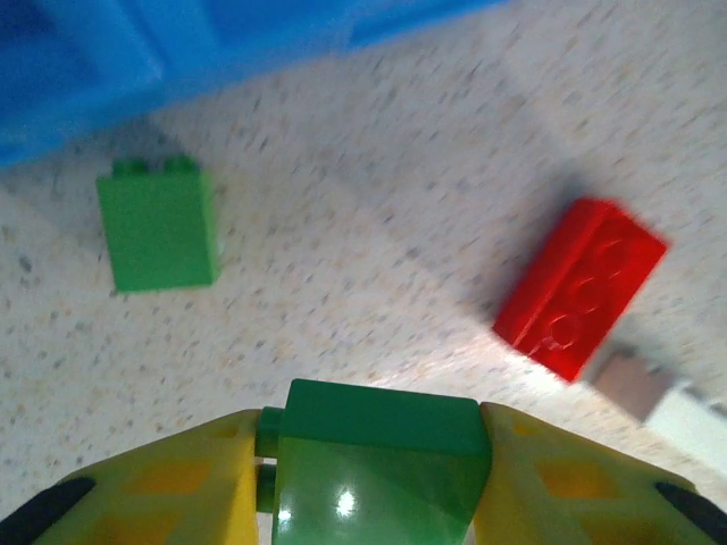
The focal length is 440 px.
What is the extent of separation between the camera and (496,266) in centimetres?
17.6

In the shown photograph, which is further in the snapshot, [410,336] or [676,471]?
[676,471]

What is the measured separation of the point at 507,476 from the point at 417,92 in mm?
132

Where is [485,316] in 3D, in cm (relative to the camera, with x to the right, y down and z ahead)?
(5.0, 1.8, 18.0)

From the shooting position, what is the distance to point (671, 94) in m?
0.171

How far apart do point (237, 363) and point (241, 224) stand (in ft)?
0.177

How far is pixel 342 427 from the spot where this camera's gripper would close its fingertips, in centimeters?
1.7

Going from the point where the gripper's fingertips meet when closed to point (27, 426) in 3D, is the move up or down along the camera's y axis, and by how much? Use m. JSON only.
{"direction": "down", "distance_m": 0.023}

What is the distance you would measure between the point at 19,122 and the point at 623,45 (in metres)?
0.193

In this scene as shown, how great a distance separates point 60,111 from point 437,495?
111mm

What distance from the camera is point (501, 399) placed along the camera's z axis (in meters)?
0.190

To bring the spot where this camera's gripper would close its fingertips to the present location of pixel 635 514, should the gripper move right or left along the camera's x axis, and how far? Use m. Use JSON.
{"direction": "right", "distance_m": 0.033}

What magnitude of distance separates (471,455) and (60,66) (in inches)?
4.38

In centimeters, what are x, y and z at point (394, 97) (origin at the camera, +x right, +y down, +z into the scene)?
(1.1, -6.2, 15.7)

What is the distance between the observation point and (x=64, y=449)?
167mm

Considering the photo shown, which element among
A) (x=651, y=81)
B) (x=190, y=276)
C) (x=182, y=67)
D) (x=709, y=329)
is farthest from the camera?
(x=709, y=329)

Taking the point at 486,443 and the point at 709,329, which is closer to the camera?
the point at 486,443

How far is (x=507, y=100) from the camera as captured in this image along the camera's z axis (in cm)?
16.3

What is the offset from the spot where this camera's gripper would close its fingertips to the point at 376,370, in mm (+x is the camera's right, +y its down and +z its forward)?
(4, 6, 86)

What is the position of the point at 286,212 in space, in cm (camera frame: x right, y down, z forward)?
(-2.8, -2.1, 16.0)

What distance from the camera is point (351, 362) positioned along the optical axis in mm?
176

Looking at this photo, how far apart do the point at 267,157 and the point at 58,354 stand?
10.5 centimetres

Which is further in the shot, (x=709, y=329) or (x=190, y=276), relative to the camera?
(x=709, y=329)

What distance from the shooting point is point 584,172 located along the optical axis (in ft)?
0.567

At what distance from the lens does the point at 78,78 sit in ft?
0.301

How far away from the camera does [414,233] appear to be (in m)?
0.168

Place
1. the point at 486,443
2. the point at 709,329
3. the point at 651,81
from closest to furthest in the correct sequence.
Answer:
the point at 486,443
the point at 651,81
the point at 709,329
